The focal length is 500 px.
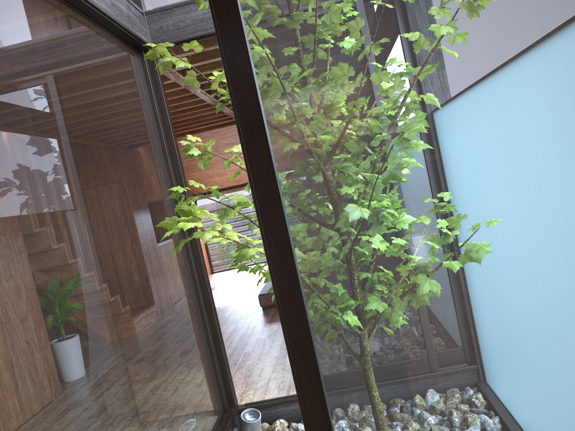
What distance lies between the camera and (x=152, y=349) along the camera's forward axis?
225cm

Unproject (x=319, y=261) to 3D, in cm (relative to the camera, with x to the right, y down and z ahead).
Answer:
(5, 8, 94)

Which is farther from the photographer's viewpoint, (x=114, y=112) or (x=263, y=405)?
(x=263, y=405)

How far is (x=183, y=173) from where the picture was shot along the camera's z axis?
306cm

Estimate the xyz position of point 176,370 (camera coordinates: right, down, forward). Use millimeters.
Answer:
(-592, 755, 2475)

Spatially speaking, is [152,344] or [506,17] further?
[152,344]

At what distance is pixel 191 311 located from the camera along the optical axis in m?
2.89

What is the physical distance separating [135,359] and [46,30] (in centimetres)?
135

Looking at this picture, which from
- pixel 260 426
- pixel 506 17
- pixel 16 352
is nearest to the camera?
pixel 506 17

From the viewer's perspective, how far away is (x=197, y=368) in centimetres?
278

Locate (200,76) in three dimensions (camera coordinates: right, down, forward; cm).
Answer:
(-79, -117, 411)

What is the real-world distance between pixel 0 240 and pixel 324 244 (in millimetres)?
1003

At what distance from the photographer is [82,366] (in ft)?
5.49

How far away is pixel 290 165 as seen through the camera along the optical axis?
929mm

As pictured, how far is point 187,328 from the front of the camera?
2.76 metres

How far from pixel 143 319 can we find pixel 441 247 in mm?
1657

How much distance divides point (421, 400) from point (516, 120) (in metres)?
0.55

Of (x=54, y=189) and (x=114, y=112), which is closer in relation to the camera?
(x=54, y=189)

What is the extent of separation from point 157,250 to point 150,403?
772mm

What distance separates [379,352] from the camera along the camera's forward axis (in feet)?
3.10

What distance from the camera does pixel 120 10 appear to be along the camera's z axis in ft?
8.46

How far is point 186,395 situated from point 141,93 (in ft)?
5.48

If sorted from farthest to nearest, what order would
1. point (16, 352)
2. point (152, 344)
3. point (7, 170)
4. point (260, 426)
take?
point (260, 426), point (152, 344), point (7, 170), point (16, 352)
